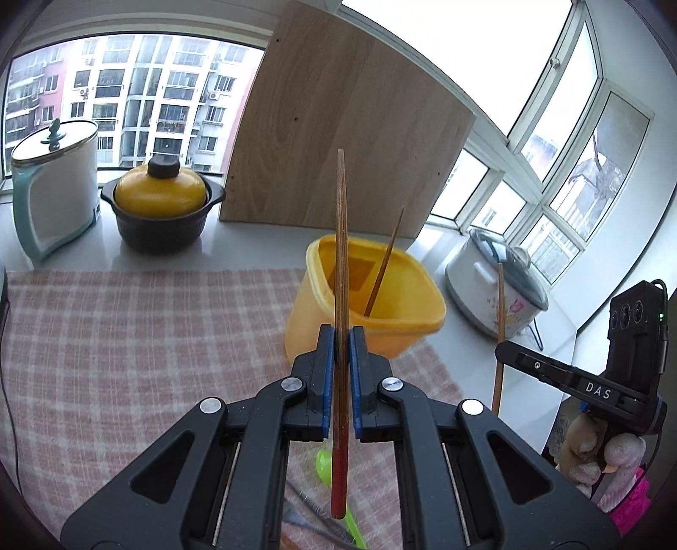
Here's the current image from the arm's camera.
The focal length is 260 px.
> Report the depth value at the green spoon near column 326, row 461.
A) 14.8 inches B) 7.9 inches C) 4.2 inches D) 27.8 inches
B
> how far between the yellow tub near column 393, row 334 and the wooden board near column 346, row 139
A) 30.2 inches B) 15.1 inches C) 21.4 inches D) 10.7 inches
B
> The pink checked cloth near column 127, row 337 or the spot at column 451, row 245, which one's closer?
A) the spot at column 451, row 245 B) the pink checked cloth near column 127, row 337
B
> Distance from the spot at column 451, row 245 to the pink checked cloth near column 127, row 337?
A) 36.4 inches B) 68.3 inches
A
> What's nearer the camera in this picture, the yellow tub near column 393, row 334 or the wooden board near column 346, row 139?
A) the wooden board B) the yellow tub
B
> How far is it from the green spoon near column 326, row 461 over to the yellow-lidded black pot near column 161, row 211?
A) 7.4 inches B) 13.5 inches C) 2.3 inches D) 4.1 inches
B
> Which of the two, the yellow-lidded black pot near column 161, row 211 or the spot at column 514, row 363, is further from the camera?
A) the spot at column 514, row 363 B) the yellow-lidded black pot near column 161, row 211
B
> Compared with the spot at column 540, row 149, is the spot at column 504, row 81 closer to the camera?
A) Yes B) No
A
